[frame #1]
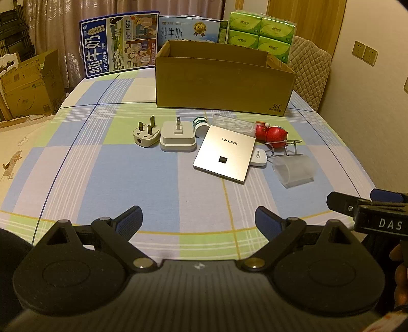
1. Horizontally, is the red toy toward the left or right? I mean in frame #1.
Right
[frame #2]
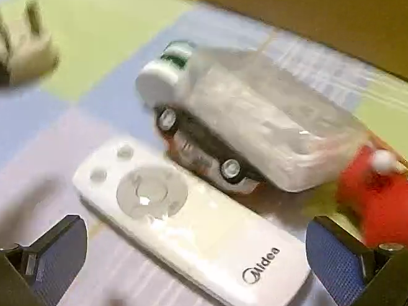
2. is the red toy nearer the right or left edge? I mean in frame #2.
Right
